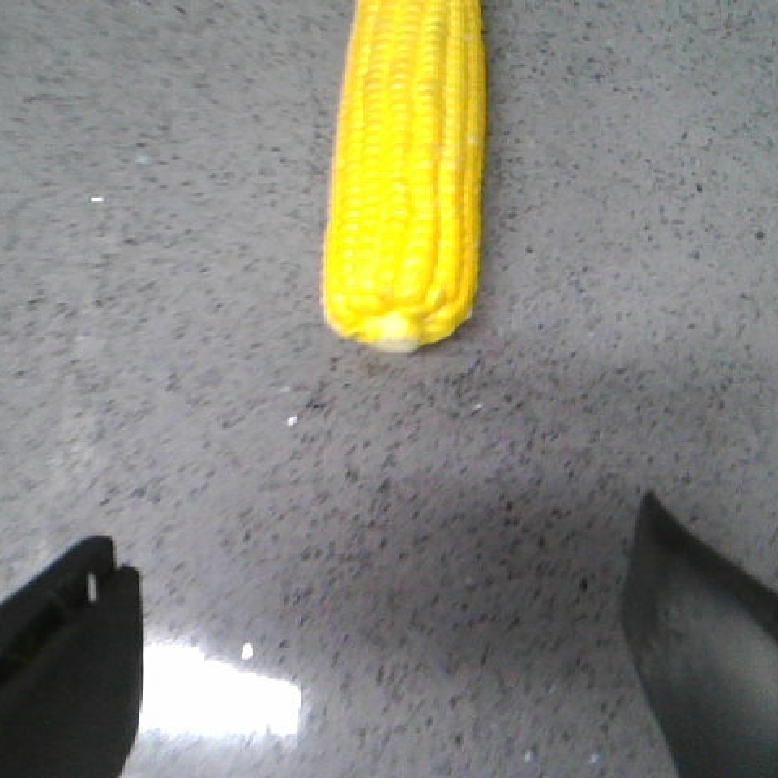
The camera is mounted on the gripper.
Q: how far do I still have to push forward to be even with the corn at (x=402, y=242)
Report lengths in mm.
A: Roughly 136 mm
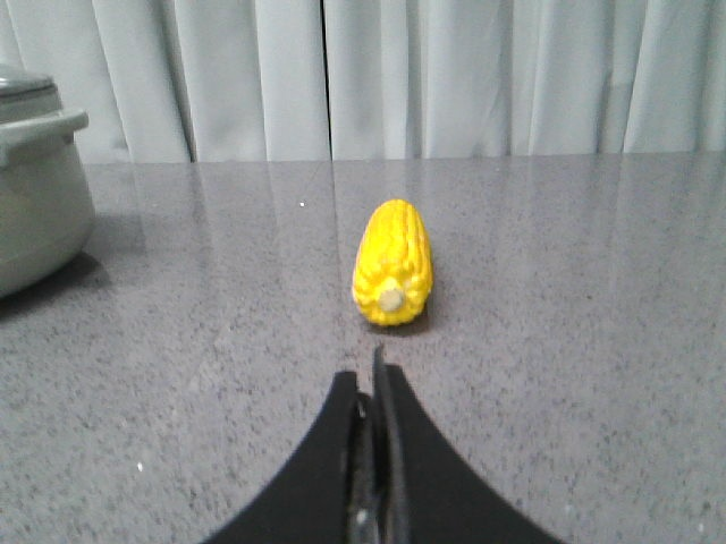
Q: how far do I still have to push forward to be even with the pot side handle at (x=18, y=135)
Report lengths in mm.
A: Roughly 253 mm
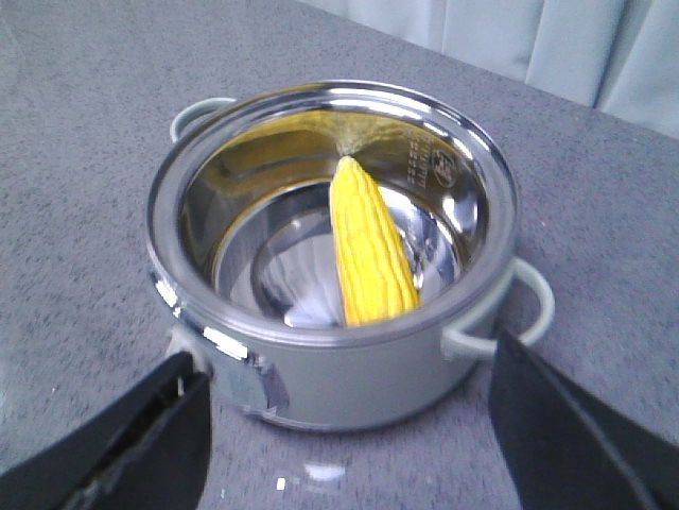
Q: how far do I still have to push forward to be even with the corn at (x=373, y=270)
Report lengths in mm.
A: Roughly 212 mm
